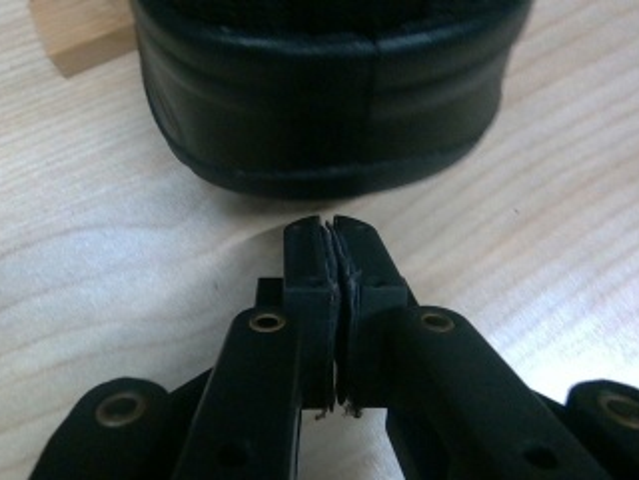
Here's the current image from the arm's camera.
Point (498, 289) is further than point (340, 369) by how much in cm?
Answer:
approx. 3.3 cm
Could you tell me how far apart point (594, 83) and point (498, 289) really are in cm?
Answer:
approx. 7.2 cm
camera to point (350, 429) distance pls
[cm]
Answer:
approx. 10.3 cm
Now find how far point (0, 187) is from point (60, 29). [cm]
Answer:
approx. 4.8 cm
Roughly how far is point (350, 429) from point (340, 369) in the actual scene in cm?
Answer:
approx. 2.8 cm
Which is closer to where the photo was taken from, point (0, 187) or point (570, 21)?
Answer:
point (0, 187)
